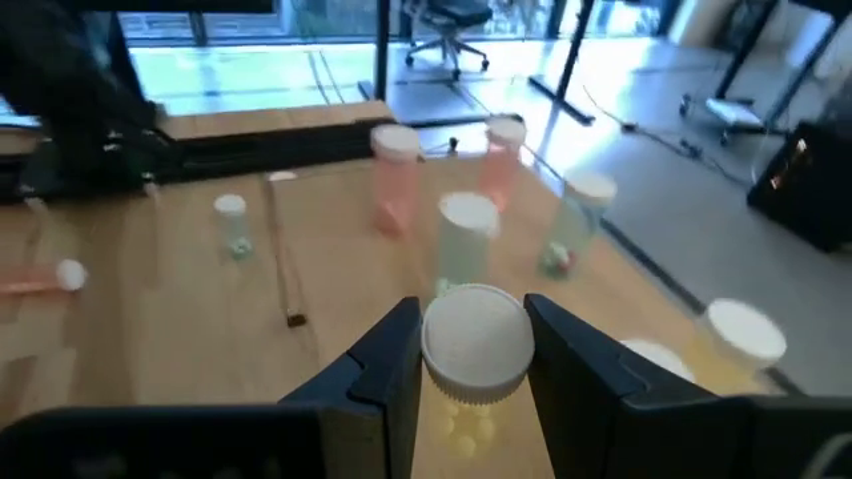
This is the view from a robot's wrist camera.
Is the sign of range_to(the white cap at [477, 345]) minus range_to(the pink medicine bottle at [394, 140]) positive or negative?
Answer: negative
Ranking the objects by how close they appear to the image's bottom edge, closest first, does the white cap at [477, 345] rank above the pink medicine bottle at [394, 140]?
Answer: yes
